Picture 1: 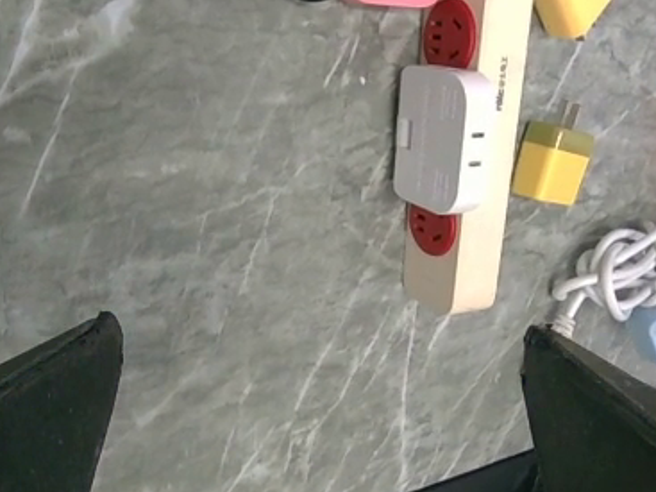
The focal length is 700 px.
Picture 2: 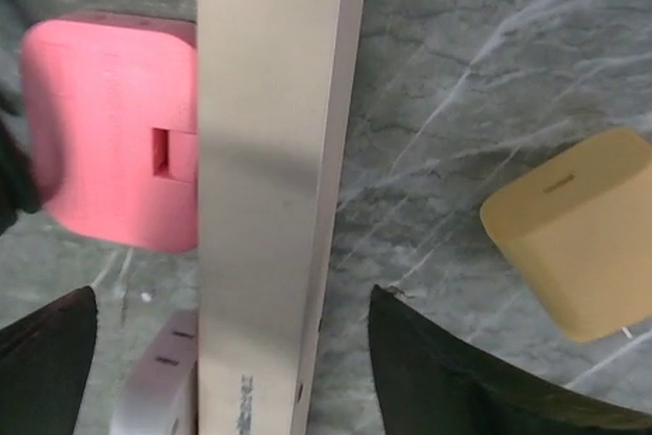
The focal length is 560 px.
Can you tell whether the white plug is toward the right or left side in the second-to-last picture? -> right
